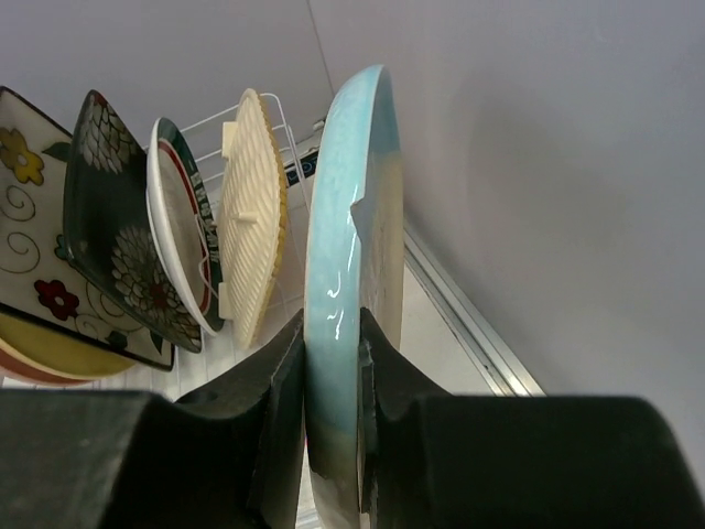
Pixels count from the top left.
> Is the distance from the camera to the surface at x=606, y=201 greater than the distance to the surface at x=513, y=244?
No
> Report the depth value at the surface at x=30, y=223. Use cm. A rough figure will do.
From the viewpoint of this photo, the surface at x=30, y=223 is 34 cm away.
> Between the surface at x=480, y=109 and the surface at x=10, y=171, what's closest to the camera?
Of the surface at x=480, y=109 and the surface at x=10, y=171, the one in front from the camera's view is the surface at x=480, y=109.
